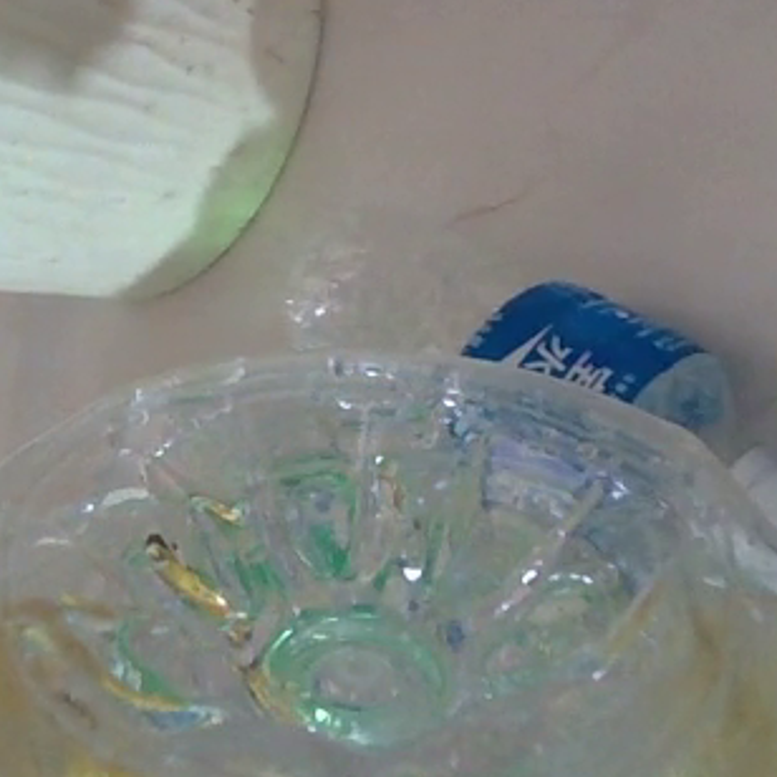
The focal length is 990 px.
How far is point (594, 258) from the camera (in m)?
0.30
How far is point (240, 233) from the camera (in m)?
0.41
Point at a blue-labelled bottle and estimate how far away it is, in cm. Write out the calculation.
Position in the image: (377, 288)
Opposite edges: (307, 259), (772, 454)
Size in the image = sqrt((772 - 307)^2 + (454 - 259)^2) = 504 px
Physical size ≈ 14.0 cm
Distance from the camera = focal length * physical size / size in the image = 990 * 14.0 / 504 = 27.5 cm
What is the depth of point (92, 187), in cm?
34.8
